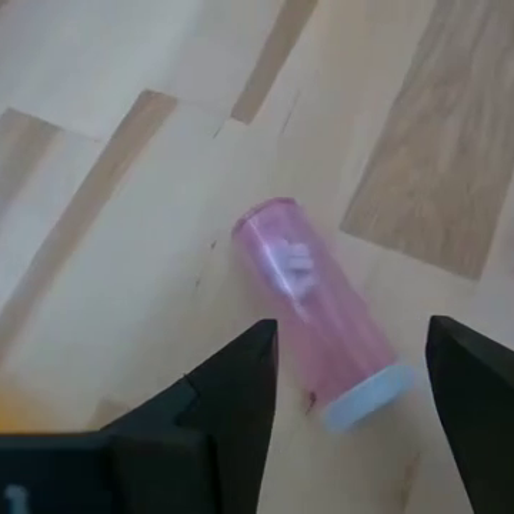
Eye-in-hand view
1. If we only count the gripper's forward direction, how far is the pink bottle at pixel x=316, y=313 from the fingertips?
25 mm
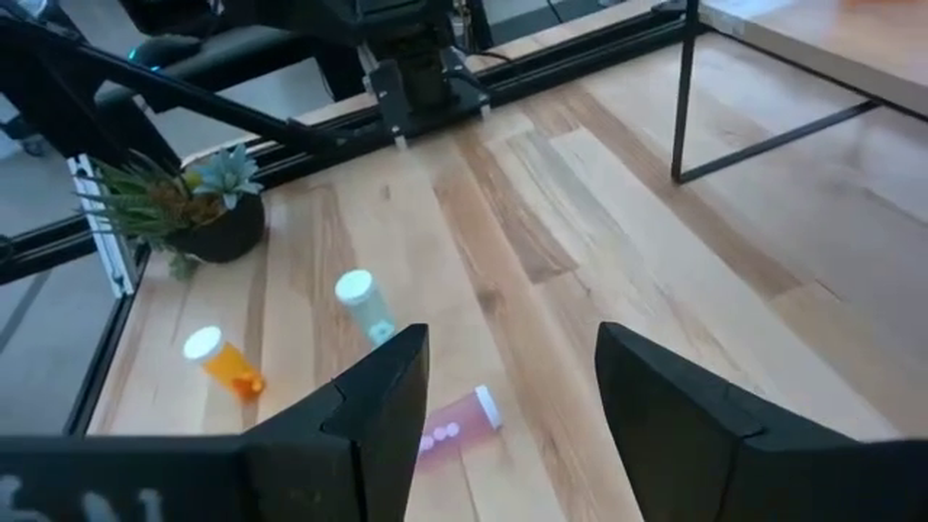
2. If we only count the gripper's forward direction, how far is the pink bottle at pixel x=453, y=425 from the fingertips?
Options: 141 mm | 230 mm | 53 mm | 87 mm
141 mm
